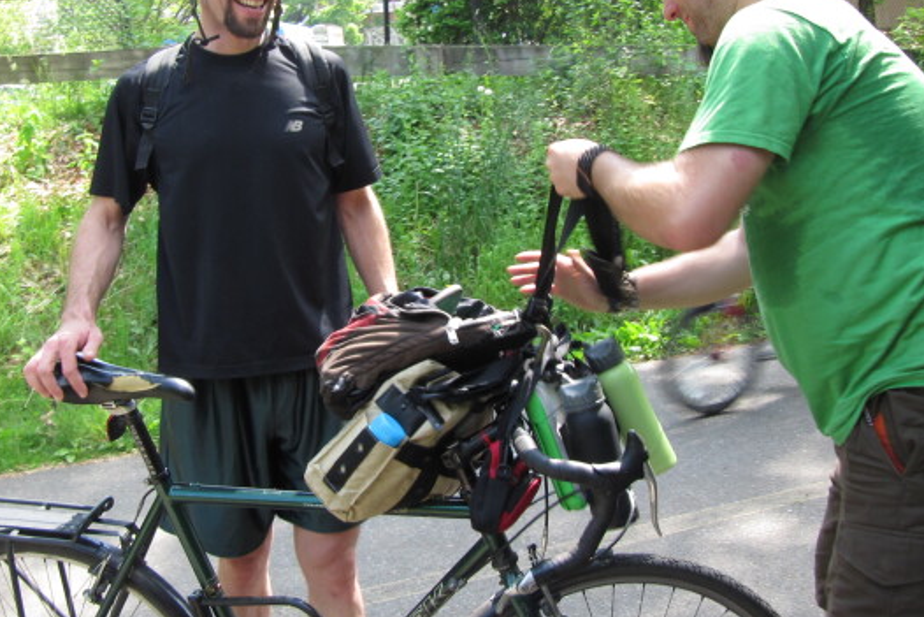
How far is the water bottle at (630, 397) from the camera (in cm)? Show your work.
Edge pixels: (599, 340), (664, 473)
Actual size ≈ 26.5 cm
Apparent size = √((664 − 599)² + (473 − 340)²) = 148 px
Focal length ≈ 1170 px
Depth = focal length × actual size / apparent size = 1170 × 26.5 / 148 = 209.5 cm
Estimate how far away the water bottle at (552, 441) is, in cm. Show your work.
Edge pixels: (537, 384), (572, 511)
Actual size ≈ 24.5 cm
Apparent size = √((572 − 537)² + (511 − 384)²) = 132 px
Depth = focal length × actual size / apparent size = 1170 × 24.5 / 132 = 217.2 cm
